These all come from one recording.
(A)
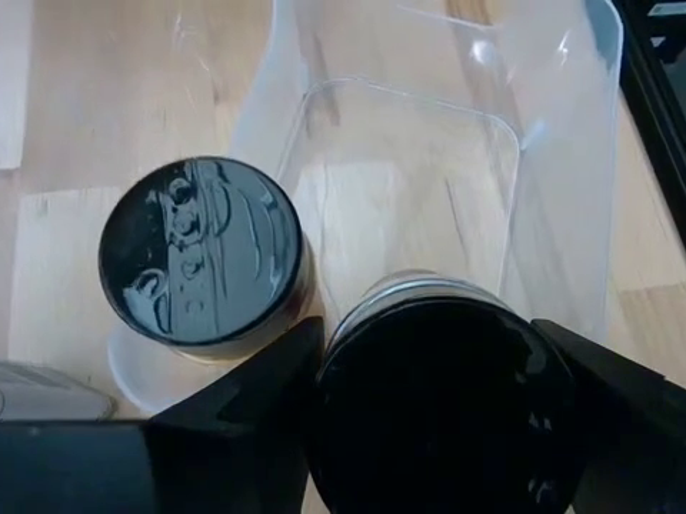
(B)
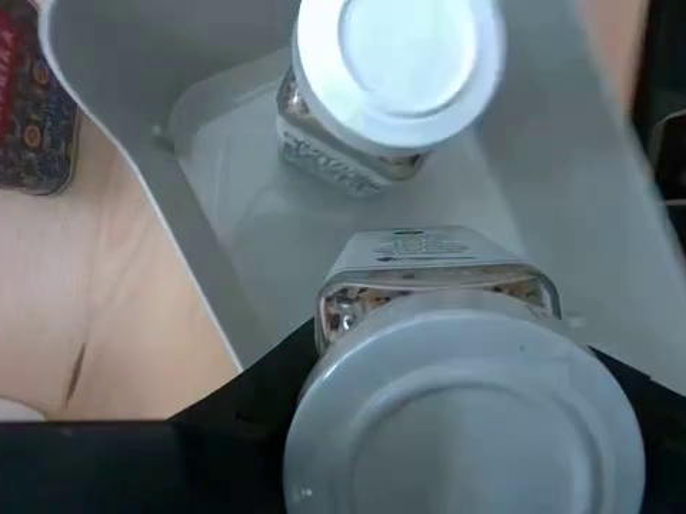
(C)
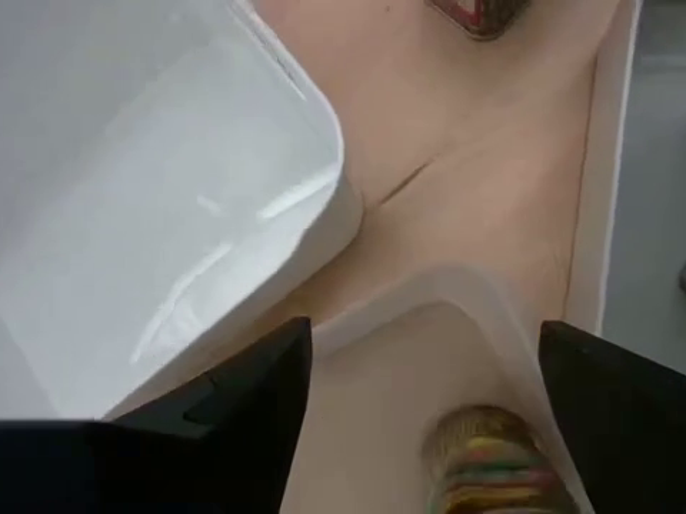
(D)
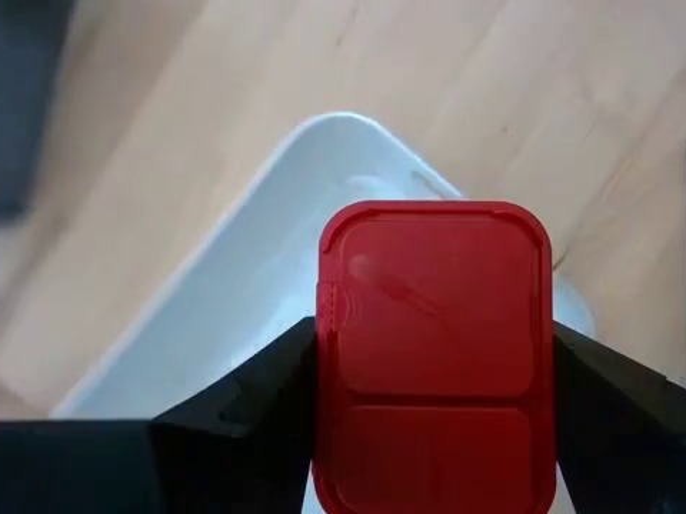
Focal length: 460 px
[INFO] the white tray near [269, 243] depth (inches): 10.5
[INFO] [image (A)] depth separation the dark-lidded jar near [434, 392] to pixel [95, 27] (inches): 7.4
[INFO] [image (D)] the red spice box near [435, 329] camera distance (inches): 3.5
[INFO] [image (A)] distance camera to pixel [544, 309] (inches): 8.6
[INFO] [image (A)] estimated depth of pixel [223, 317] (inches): 3.9
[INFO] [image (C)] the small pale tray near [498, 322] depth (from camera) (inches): 7.7
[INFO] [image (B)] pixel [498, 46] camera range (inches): 3.7
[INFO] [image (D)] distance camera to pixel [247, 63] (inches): 10.5
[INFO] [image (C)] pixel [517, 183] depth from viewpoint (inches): 7.8
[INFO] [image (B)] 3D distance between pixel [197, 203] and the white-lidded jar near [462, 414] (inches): 6.2
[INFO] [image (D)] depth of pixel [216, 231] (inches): 10.7
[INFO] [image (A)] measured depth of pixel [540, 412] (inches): 3.0
